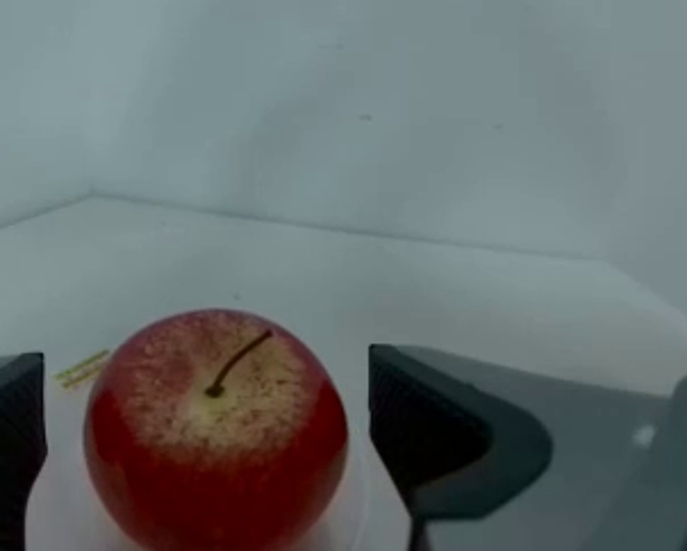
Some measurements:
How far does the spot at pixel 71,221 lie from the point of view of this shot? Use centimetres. Approximately 33.1 cm.
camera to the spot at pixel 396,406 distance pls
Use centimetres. Approximately 10.6 cm.
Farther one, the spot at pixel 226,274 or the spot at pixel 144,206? The spot at pixel 144,206.
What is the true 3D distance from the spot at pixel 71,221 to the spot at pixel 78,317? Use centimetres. Approximately 22.4 cm.
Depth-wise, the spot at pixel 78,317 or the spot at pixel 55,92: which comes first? The spot at pixel 78,317.
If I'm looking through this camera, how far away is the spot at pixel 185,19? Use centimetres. Approximately 34.4 cm.
